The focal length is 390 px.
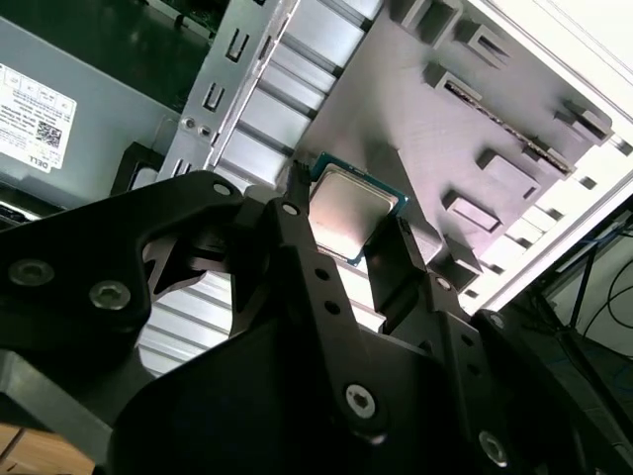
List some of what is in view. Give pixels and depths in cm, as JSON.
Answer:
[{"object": "cpu", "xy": [355, 198], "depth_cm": 14.3}]

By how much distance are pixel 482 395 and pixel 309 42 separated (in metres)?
0.290

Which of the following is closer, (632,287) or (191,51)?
(191,51)

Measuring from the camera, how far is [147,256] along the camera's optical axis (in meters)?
0.085

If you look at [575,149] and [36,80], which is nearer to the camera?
[36,80]

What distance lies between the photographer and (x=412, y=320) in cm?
11.2

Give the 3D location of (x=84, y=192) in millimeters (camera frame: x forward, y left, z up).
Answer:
(196, 117, 22)

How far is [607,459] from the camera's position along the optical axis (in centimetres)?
8.1

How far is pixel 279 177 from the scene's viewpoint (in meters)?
0.363

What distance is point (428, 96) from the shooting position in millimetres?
316

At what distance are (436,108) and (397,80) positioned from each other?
0.041 m

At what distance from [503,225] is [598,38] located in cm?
16.7

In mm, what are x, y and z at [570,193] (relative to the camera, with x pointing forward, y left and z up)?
(370, -243, 40)

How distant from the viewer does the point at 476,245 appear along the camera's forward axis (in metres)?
0.396

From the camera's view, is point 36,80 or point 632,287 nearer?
point 36,80

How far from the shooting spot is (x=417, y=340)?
0.102 m

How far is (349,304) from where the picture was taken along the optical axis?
0.275 feet

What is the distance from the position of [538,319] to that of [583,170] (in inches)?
43.34
